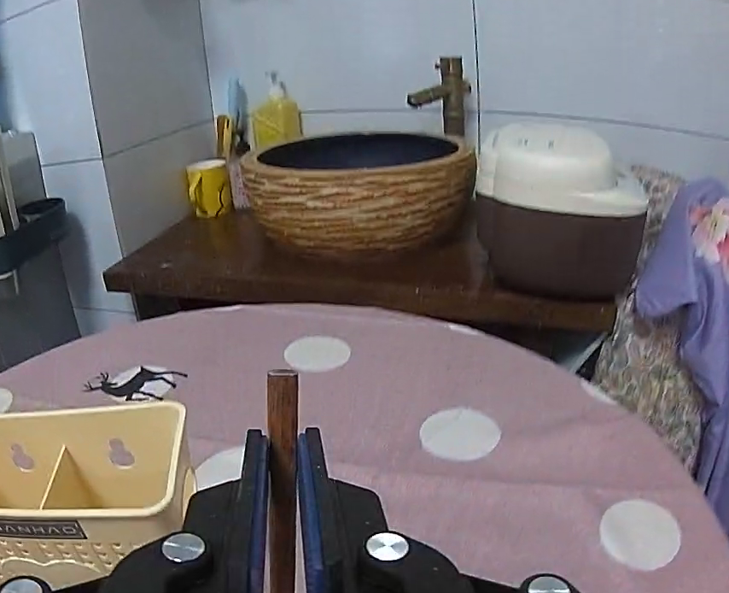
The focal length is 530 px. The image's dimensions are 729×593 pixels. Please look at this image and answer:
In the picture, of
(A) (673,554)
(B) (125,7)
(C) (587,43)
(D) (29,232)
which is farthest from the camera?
(C) (587,43)

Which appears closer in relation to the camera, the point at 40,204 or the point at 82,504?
the point at 82,504

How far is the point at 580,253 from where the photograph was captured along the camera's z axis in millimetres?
599

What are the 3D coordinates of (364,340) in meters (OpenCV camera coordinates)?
(0.000, 0.048, 0.583)

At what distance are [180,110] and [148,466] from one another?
92.7cm

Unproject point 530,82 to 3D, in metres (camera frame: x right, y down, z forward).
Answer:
(0.346, -0.426, 0.962)

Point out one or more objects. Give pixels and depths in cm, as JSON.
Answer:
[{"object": "holder", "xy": [49, 495], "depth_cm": 20.3}, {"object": "basin counter", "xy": [358, 204], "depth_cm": 70.0}]

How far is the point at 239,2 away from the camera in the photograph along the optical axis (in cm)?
99.9

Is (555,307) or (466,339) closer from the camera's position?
(466,339)

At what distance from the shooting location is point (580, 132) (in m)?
0.711

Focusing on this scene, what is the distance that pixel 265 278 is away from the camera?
2.448ft

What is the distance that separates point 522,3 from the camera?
2.923ft

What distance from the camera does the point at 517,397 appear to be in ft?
1.569

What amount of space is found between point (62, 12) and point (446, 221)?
71.6 cm

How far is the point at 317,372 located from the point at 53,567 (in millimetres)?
358

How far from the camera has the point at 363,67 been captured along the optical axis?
101.9 centimetres

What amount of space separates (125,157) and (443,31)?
0.661 metres

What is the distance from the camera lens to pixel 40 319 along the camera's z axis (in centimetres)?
85.4
